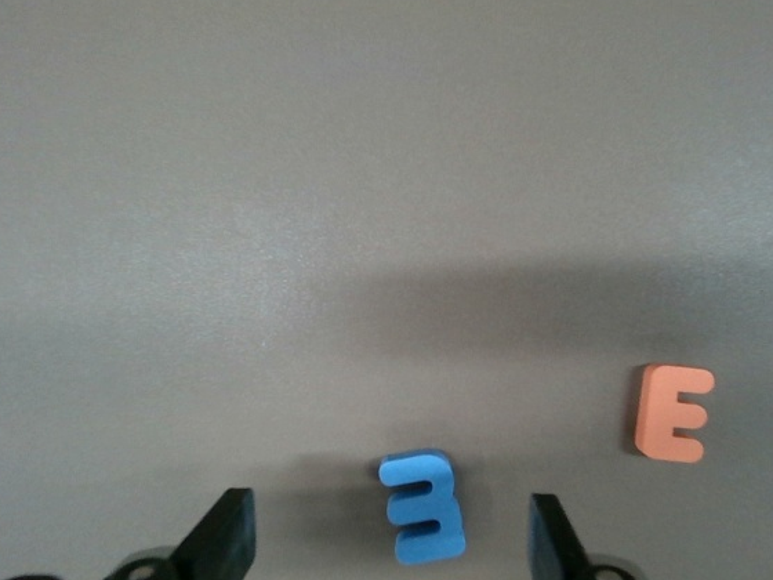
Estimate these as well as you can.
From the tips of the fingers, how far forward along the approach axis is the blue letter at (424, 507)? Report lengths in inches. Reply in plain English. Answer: The approach-axis offset between the TCP and the blue letter at (424, 507) is 0.6 in.
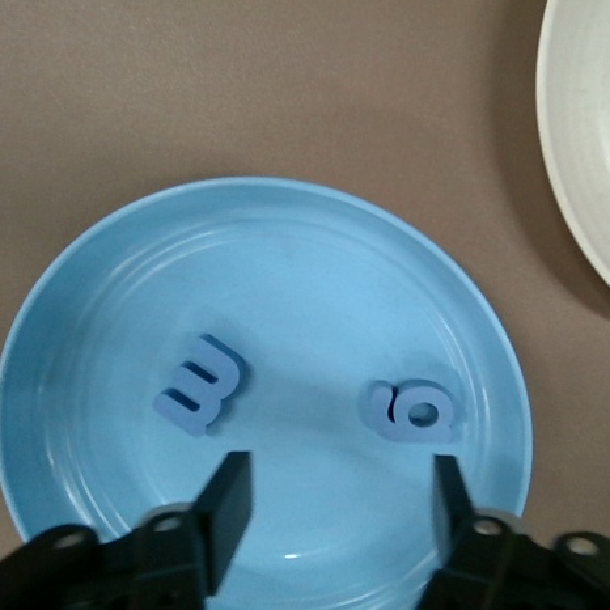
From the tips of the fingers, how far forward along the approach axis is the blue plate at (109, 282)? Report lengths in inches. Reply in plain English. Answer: The approach-axis offset between the TCP and the blue plate at (109, 282) is 1.2 in.
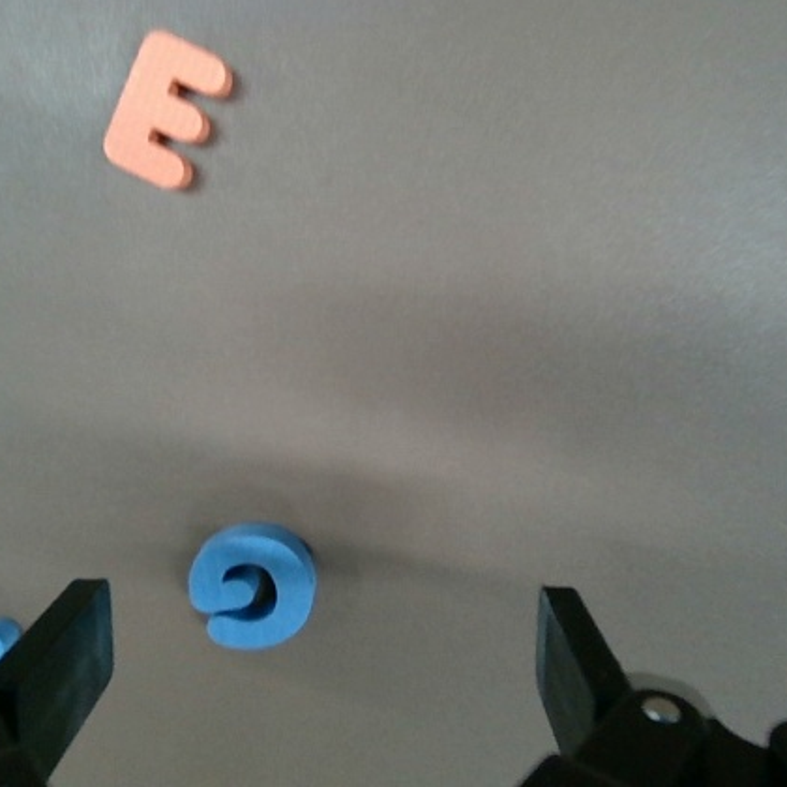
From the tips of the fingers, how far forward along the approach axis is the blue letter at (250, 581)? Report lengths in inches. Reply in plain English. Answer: The approach-axis offset between the TCP and the blue letter at (250, 581) is 0.9 in.
